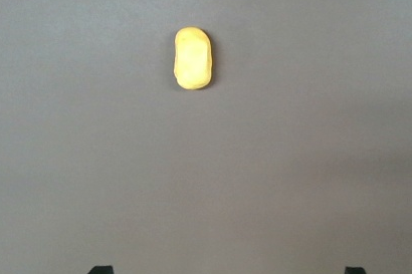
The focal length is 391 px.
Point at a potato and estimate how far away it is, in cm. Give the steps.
Location: (194, 58)
Endpoints: (193, 26), (193, 89)
Size in the image = 89 - 26 = 63 px
Physical size ≈ 9.3 cm
Distance from the camera = focal length · physical size / size in the image = 391 · 9.3 / 63 = 57.7 cm
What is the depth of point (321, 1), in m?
0.594
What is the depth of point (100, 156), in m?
0.661
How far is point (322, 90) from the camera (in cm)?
62.4
